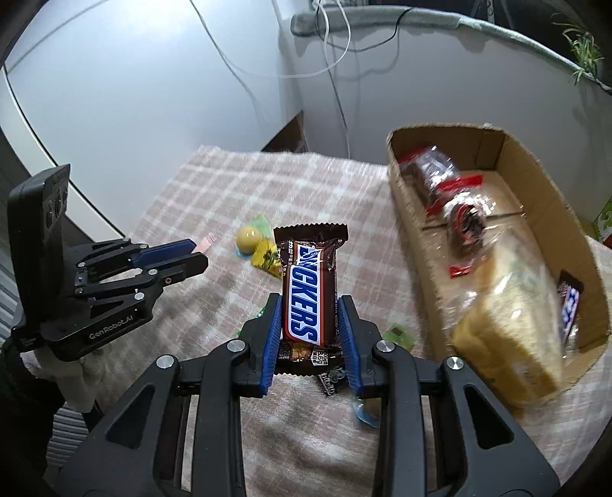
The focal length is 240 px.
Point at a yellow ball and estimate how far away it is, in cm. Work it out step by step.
Pixel: (249, 237)
Endpoints: (240, 251), (254, 228)
Size in the image = √((254 - 240)² + (251 - 228)²) = 27 px
Actual size ≈ 2.7 cm
Depth = focal length · actual size / size in the image = 240 · 2.7 / 27 = 24.0 cm
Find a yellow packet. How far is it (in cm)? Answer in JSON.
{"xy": [266, 259], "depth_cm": 21.2}
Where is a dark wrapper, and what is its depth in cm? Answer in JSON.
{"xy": [309, 349], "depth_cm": 10.2}
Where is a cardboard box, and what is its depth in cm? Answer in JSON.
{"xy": [496, 156], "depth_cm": 20.2}
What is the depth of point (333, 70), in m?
0.505
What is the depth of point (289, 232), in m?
0.131
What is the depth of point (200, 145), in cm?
40.2
